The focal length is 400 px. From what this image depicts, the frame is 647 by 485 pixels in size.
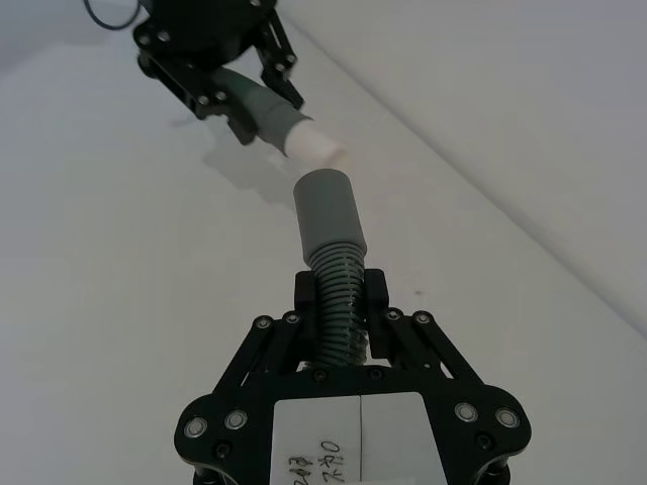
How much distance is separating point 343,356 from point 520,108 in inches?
13.41

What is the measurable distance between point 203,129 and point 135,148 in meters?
0.066

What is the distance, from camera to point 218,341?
0.885 ft

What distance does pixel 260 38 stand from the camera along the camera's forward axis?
0.227 meters

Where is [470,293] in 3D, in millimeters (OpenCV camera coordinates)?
(125, 44, 341)

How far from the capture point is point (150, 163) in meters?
0.358

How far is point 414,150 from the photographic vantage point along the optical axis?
45.2 cm

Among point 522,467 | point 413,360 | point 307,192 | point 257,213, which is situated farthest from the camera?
point 257,213

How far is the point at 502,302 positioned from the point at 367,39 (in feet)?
1.116

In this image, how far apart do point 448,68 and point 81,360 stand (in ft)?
1.373

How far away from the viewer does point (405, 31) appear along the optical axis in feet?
1.411

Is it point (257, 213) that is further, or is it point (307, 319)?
point (257, 213)

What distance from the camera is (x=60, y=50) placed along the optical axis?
17.55 inches

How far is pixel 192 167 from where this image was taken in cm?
36.3

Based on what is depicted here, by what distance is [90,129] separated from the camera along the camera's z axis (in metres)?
0.374

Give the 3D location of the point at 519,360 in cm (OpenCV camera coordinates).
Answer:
(14.9, 9.1, 30.4)

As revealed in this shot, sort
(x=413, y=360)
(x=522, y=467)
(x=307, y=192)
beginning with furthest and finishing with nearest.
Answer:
(x=522, y=467)
(x=307, y=192)
(x=413, y=360)

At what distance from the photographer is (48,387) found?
236mm

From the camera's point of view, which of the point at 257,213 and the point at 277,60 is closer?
the point at 277,60

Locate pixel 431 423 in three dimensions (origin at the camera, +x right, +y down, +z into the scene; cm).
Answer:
(2.7, 4.7, 10.2)

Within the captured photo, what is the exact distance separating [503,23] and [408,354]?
13.63 inches

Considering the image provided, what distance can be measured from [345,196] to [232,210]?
183 mm
